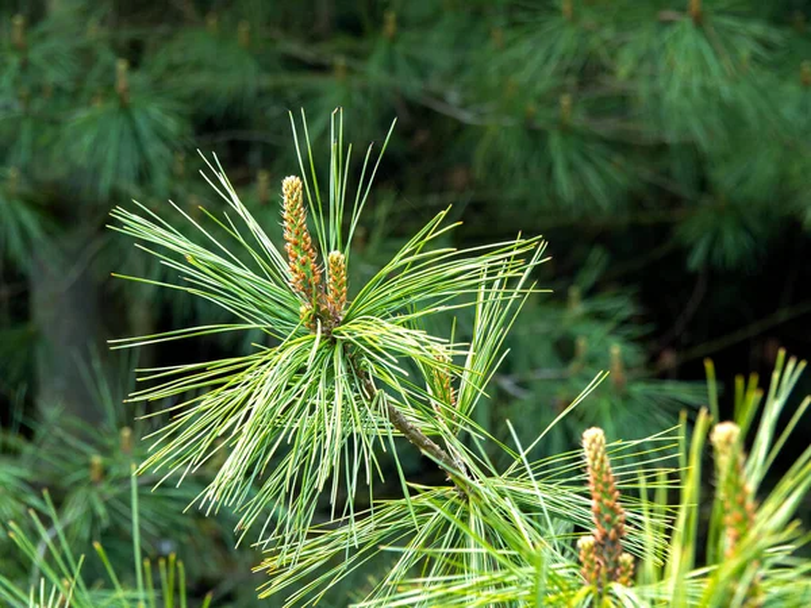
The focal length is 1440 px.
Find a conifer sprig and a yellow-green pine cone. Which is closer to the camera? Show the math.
Conifer sprig: at (319, 349), depth ≈ 58.2 cm
Yellow-green pine cone: at (604, 503), depth ≈ 48.7 cm
Depths: 48.7 < 58.2
Closer: yellow-green pine cone
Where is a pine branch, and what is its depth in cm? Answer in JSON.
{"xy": [421, 438], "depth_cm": 57.5}
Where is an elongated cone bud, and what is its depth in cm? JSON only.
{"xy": [735, 500], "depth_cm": 44.2}
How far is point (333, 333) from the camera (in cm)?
57.8
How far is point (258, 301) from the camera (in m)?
0.590
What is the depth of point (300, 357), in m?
0.574
